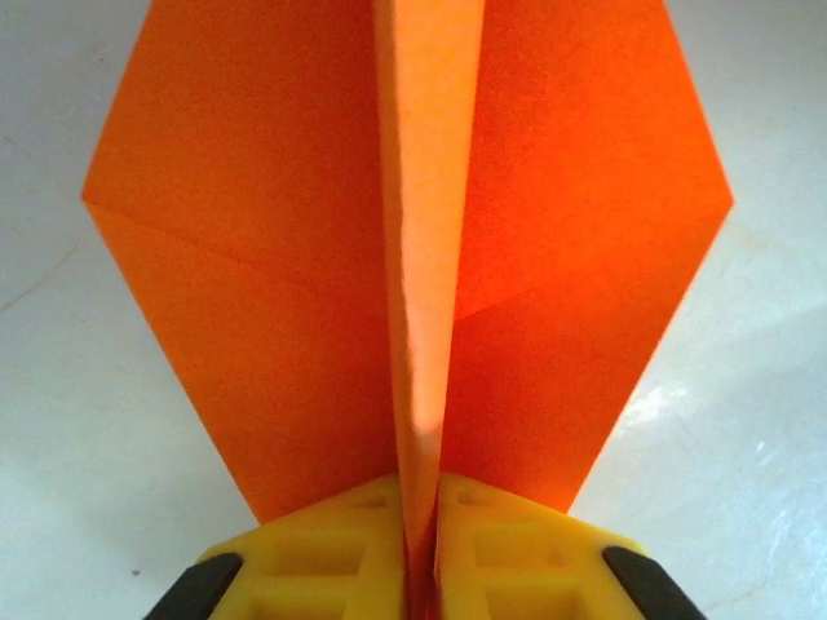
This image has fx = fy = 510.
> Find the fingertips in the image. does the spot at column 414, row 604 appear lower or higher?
lower
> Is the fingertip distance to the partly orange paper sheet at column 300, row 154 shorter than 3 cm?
no
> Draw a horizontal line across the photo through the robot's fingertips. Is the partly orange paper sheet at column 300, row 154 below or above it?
above
